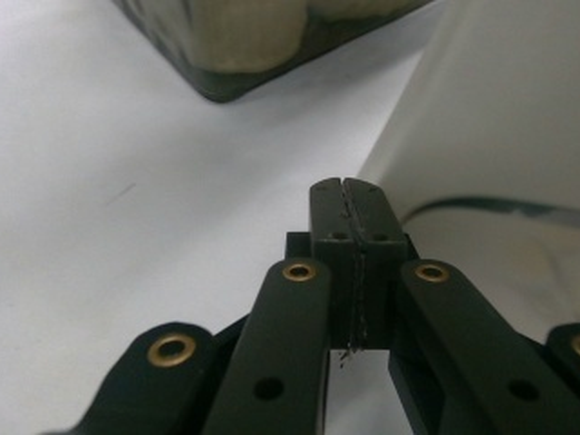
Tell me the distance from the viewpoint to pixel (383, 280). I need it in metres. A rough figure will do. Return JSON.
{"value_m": 0.08}

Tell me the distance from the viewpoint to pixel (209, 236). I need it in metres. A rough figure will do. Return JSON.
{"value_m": 0.12}

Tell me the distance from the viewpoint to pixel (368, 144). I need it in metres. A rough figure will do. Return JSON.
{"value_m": 0.14}

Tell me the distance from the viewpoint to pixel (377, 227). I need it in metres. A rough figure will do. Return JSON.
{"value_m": 0.08}

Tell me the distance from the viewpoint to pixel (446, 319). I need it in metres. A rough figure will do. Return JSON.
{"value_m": 0.06}

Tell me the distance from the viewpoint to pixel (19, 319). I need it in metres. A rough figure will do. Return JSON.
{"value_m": 0.11}

